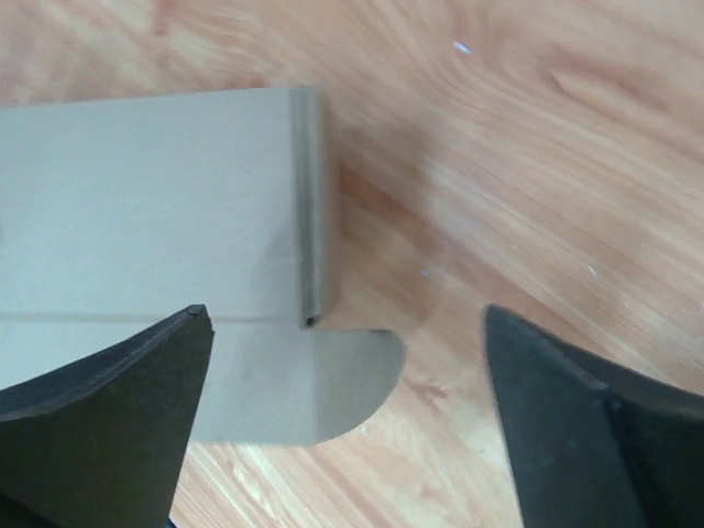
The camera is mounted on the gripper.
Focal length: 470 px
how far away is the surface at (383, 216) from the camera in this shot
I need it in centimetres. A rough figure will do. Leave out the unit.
25
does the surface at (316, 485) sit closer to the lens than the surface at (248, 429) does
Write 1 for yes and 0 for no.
0
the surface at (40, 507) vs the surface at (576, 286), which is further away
surface at (576, 286)
